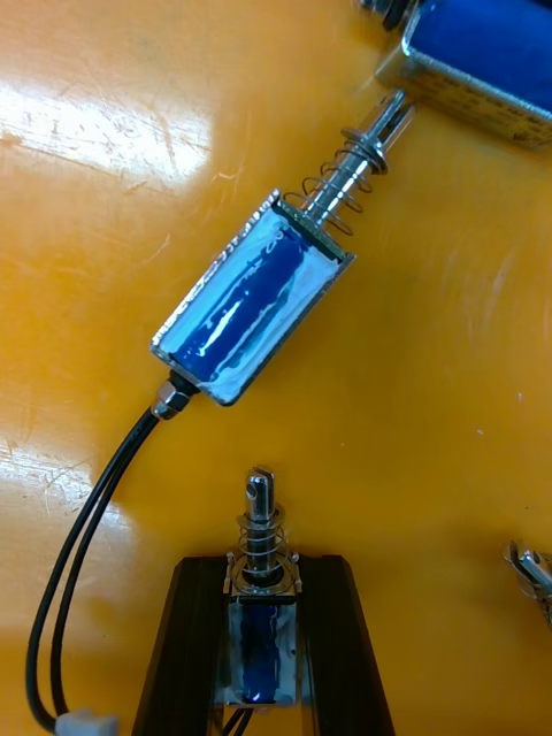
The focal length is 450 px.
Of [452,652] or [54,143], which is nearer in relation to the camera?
[54,143]

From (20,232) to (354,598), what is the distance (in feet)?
0.293

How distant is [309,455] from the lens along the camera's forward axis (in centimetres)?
9.1

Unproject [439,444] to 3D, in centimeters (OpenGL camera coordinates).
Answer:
(3.5, -1.8, -9.1)

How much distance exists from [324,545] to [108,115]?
9.2cm

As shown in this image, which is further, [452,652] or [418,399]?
[452,652]

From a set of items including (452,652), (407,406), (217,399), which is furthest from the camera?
(452,652)

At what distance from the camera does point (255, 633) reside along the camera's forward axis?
3.48 inches

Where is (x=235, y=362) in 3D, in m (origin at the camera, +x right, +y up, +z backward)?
(-0.004, -0.001, -0.066)

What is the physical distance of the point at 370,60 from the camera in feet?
0.230

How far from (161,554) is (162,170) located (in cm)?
7.7

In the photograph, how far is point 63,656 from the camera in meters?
0.106

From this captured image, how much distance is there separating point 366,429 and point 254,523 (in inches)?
1.13

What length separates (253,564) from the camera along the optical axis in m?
0.089

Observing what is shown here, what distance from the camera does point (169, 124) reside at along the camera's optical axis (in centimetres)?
7.2

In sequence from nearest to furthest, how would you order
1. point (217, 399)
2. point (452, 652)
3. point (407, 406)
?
point (217, 399), point (407, 406), point (452, 652)

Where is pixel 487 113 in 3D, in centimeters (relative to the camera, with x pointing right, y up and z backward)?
(3.3, 3.7, -6.7)

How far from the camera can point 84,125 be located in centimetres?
7.2

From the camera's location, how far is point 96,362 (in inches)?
3.29

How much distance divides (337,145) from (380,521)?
0.244 feet

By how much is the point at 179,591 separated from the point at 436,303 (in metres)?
0.073

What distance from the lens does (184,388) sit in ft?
0.236
